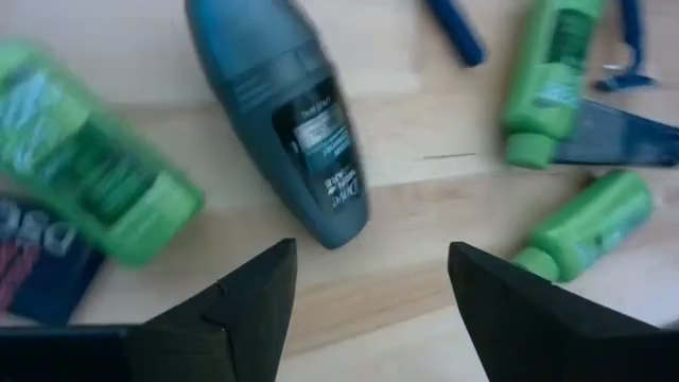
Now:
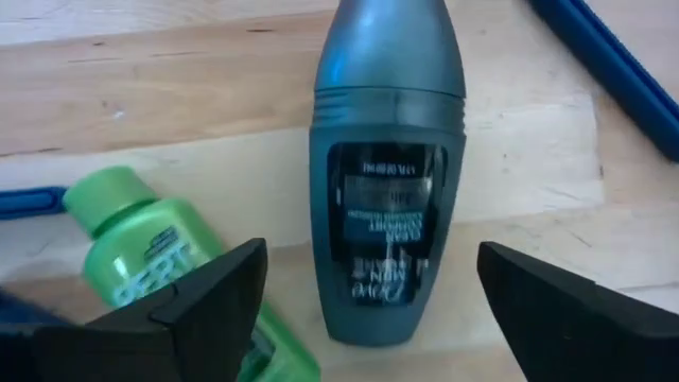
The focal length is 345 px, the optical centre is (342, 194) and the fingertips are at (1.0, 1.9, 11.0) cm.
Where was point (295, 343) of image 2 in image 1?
[175, 173]
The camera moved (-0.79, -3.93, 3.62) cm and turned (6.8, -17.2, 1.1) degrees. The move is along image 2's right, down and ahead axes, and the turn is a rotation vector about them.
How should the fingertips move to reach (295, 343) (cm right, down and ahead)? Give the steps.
Same point in image 1: (175, 173)
Lens distortion: small
Without the rotation = (175, 173) rotated by (-6.8, 17.2, -1.1) degrees = (290, 216)
Disparity in y = 216 - 343 = -127 px
Pixels from centre = 216 - 194 = 22 px
Depth = (focal length · move down - pixels from centre · move ahead) / disparity = (345 · (-3.93) - 22 · 3.62) / (-127) = (-1355.85 - 79.64) / (-127) = -1435.49 / (-127) = 11.3 cm
Right of the camera = (x - centre x) · depth / focal length = (295 - 342) · 11.3 / 345 = -1.5 cm
Down from the camera = (y - centre y) · depth / focal length = (343 - 194) · 11.3 / 345 = 4.9 cm
Offset = (right, down, depth) - fingertips = (-1.5, 4.9, 11.3) - (1.0, 1.9, 11.0) = (-2.5, 3.0, 0.3) cm
Between the fingers? no
